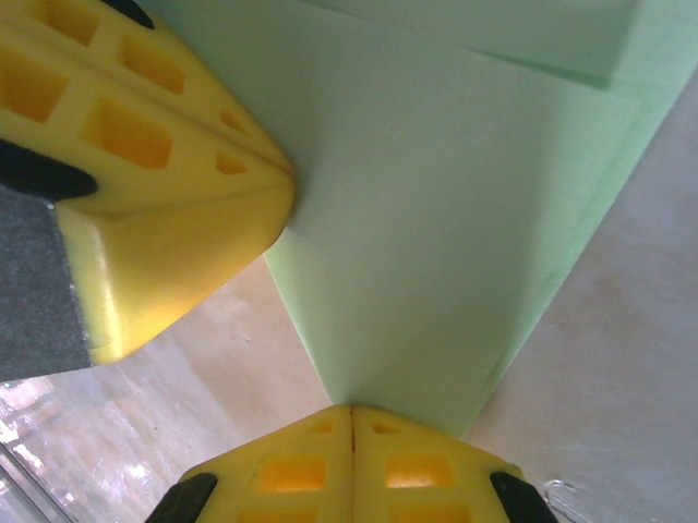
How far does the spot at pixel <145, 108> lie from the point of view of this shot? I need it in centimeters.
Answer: From where the picture was taken, the spot at pixel <145, 108> is about 5.9 cm away.
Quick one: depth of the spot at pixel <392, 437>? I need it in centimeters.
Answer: By my estimate, the spot at pixel <392, 437> is 7.5 cm from the camera.
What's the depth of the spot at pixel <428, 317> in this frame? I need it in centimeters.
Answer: The spot at pixel <428, 317> appears at a camera distance of 7.5 cm.
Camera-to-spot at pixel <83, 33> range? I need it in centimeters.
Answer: From the lens, the spot at pixel <83, 33> is about 6.5 cm away.
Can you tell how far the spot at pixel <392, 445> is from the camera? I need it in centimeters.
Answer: The distance from the camera to the spot at pixel <392, 445> is 7.2 cm.
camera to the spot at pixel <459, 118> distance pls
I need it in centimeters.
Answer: The distance from the camera to the spot at pixel <459, 118> is 6.1 cm.
